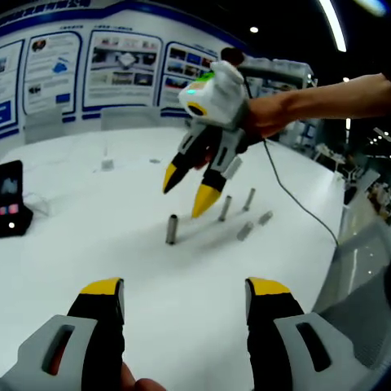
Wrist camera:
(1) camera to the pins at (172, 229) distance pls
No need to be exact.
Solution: 26 cm
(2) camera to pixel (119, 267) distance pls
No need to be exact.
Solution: 22 cm
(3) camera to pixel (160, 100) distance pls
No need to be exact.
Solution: 210 cm
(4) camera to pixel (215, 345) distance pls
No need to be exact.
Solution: 15 cm
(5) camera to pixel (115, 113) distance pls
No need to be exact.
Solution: 91 cm
